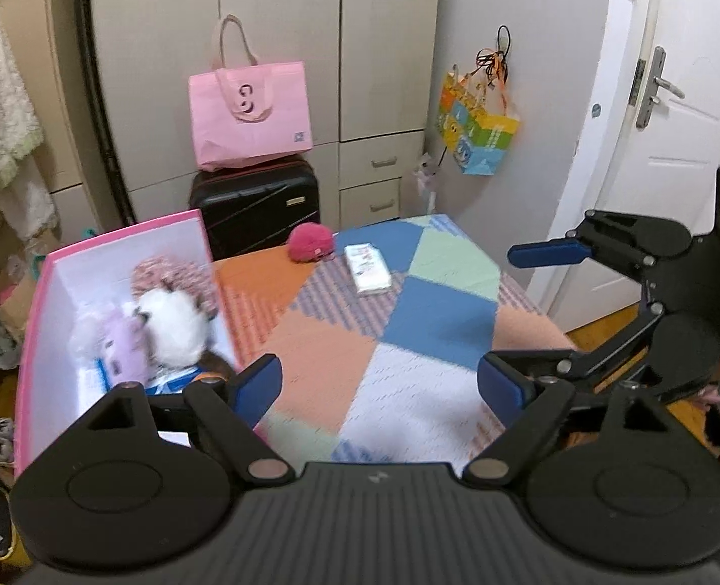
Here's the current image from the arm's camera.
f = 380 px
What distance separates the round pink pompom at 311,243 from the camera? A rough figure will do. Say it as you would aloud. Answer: Four hundred eighty-five millimetres
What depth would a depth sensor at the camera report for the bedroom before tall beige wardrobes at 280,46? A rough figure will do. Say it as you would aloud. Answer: Eight hundred eighty-two millimetres
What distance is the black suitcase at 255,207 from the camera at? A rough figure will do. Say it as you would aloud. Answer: Nine hundred forty-eight millimetres
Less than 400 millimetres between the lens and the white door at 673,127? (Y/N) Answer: N
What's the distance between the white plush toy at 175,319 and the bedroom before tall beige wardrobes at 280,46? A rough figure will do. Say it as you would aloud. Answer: Nine hundred nine millimetres
